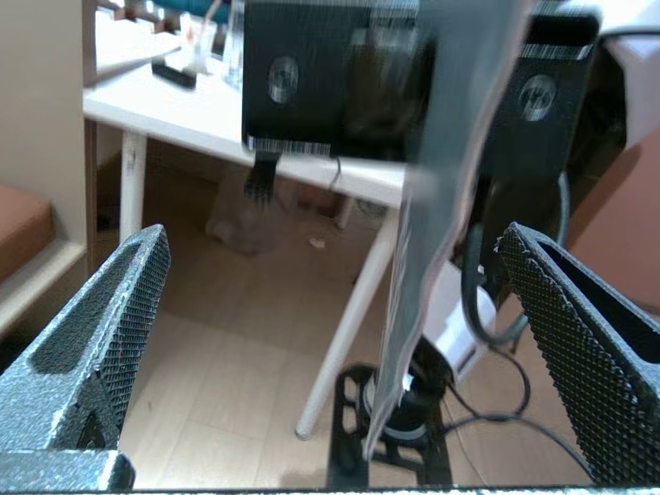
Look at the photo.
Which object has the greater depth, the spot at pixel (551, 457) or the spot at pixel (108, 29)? spot at pixel (551, 457)
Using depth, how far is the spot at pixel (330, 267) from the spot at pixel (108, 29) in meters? 1.12
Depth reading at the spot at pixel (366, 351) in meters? 1.44
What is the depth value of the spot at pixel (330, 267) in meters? 1.75
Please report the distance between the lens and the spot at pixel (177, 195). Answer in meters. 1.75
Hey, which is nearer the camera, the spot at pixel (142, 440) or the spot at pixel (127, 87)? spot at pixel (127, 87)
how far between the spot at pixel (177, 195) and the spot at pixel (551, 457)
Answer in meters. 1.57
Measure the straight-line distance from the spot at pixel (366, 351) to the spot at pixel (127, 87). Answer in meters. 1.05
